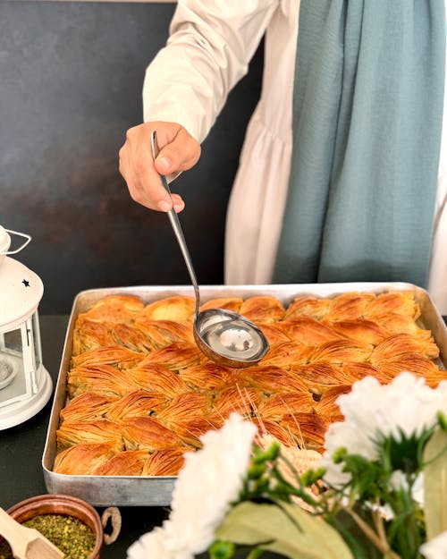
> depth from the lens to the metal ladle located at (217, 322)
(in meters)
Roughly 1.169 meters from the viewpoint.
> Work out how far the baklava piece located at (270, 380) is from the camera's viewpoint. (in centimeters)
Maybe 108.5 centimeters.
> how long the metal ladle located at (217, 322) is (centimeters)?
Around 27.3 centimeters, longest side.
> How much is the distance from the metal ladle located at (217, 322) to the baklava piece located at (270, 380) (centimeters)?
roughly 11.5 centimeters
